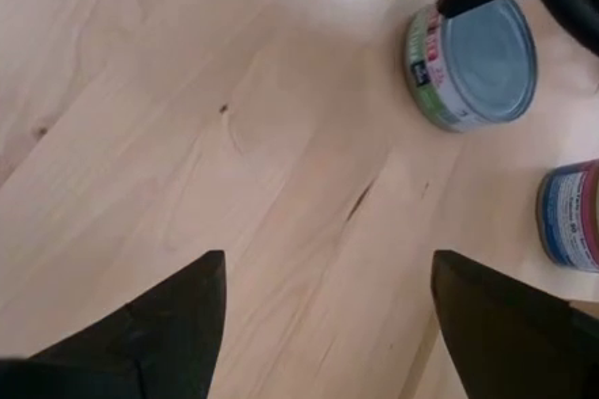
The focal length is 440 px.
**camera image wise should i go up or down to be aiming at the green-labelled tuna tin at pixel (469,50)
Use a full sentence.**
As shown by the wrist cam, the gripper reaches the green-labelled tuna tin at pixel (469,50) in aim by moving up.

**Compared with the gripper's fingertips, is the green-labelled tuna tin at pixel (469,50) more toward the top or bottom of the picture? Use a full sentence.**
The green-labelled tuna tin at pixel (469,50) is nearer the top of the picture than the gripper's fingertips.

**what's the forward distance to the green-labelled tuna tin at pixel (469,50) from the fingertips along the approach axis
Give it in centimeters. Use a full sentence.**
Looking down the gripper's axis, the fingertips are behind the green-labelled tuna tin at pixel (469,50) by 16.3 centimetres.

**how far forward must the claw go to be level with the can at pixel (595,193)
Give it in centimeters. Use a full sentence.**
Along the gripper's pointing direction, the can at pixel (595,193) lies ahead of the fingertips by 17.6 centimetres.

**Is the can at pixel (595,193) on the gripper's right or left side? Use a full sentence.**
In the photo, the can at pixel (595,193) is found to the right of the gripper.

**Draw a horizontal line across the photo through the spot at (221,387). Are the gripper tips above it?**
Yes.

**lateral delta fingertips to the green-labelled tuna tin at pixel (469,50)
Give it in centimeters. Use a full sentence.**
The lateral move that lines the hand up with the green-labelled tuna tin at pixel (469,50) is 9.1 centimetres right.

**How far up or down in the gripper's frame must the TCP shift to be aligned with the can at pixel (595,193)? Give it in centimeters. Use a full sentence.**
The TCP, moving up or down in the tool frame to center on the can at pixel (595,193), needs to go 3.9 centimetres down.

